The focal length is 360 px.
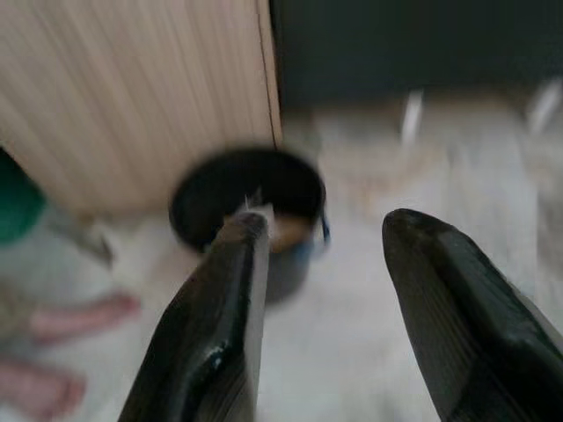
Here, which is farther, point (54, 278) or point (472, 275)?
point (54, 278)

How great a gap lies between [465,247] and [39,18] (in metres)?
0.705

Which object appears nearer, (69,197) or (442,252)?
(442,252)

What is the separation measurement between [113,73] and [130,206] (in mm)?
404

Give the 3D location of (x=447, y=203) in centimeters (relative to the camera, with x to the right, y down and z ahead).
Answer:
(46.0, -1.0, 97.7)

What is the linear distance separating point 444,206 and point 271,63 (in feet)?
2.048

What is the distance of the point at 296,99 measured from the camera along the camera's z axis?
902mm

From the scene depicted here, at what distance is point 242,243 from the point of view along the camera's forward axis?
73 millimetres

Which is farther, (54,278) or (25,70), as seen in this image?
(54,278)

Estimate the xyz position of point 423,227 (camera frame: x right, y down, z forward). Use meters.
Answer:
(0.033, 0.005, 0.082)

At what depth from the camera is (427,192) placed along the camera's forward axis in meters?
1.004

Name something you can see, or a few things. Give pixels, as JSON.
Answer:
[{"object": "bin", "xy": [198, 188]}]

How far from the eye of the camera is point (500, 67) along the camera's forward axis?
2.850 feet

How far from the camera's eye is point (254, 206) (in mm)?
898

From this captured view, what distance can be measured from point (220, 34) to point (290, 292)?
542 mm

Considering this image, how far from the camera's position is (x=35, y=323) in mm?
794

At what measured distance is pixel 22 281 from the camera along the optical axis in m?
0.942

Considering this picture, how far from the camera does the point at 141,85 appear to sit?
662mm
